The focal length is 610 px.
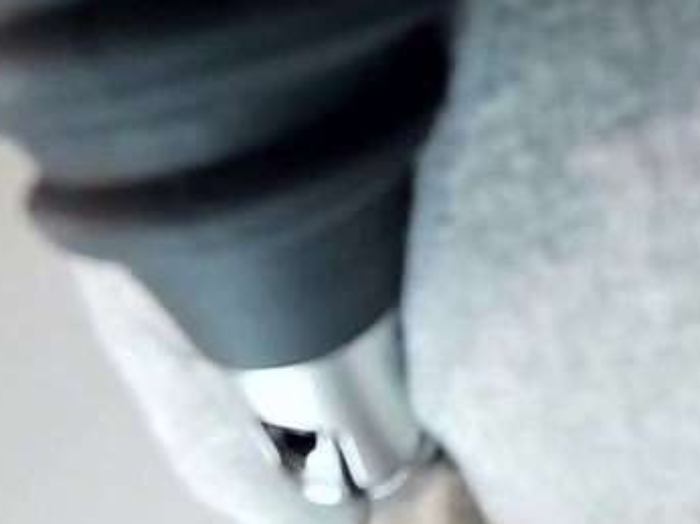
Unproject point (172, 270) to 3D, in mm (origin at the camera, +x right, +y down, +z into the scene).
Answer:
(-17, 1, 64)

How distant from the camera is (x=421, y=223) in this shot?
6.6cm

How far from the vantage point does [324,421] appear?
0.253 ft

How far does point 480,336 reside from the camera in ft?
0.210

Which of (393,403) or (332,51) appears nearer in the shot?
(332,51)

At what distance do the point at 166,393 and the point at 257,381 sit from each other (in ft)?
0.070

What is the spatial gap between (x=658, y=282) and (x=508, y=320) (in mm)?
16

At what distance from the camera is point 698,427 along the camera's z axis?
51 mm

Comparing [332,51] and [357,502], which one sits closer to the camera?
[332,51]

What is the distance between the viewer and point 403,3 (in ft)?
0.180

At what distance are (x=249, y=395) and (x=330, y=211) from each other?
3.2 centimetres

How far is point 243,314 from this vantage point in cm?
6.7

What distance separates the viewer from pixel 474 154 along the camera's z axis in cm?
6.0

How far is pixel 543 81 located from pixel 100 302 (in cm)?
6.6

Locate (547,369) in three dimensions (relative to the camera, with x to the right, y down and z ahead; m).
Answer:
(0.020, 0.011, 0.059)

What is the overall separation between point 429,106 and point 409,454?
0.046m

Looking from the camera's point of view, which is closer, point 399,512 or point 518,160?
point 518,160

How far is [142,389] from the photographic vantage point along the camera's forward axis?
9.2cm

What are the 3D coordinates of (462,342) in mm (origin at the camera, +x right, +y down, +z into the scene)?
(12, 9, 66)

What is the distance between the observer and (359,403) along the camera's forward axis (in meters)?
0.076

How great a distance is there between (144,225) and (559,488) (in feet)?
0.161
